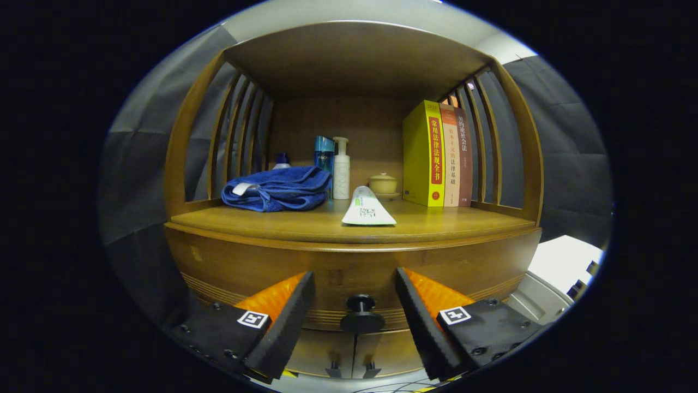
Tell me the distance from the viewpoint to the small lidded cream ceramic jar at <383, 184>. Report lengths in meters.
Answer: The camera is 0.42m from the small lidded cream ceramic jar at <383, 184>.
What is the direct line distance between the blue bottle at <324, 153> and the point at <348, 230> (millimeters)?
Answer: Roughly 306mm in a straight line.
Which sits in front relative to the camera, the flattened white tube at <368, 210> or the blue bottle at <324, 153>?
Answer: Pretty sure it's the flattened white tube.
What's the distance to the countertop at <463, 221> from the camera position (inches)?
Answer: About 8in from the camera.
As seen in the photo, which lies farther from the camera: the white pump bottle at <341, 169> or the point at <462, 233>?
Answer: It's the white pump bottle at <341, 169>.
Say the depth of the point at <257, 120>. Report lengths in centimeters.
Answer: Roughly 38cm from the viewpoint.
